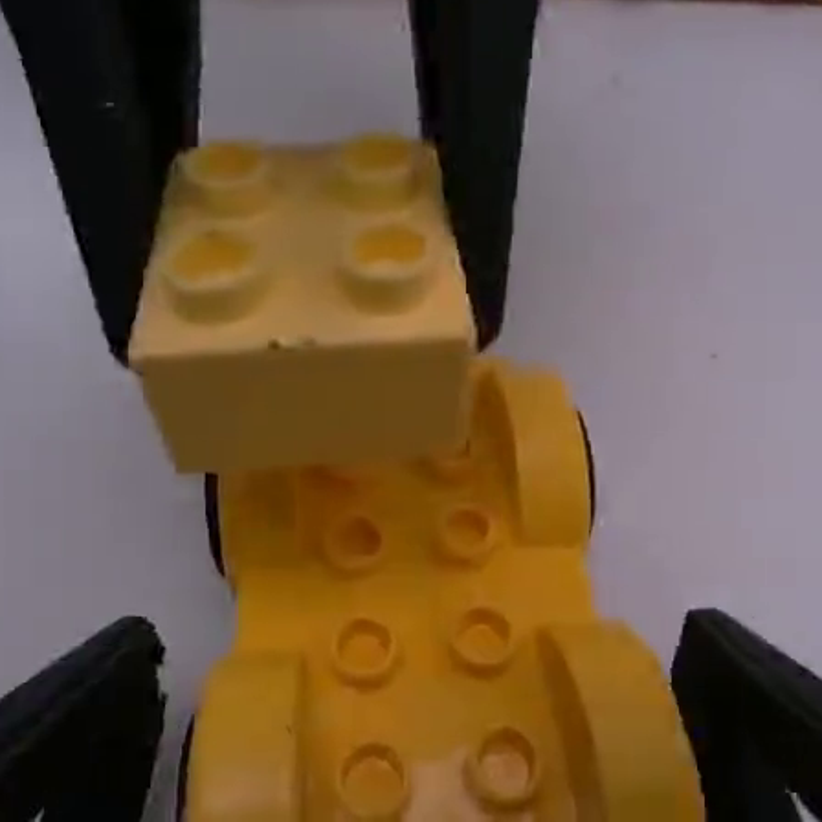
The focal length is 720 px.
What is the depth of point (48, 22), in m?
0.069
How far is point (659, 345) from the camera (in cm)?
17.0
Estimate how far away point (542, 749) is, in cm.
8.4
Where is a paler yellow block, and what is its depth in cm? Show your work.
Location: (307, 334)
Edges: (137, 311), (465, 295)
Size in the image = √((465 - 137)² + (311 - 295)²) = 328 px
Physical size ≈ 3.2 cm
Distance = focal length × physical size / size in the image = 720 × 3.2 / 328 = 7.0 cm
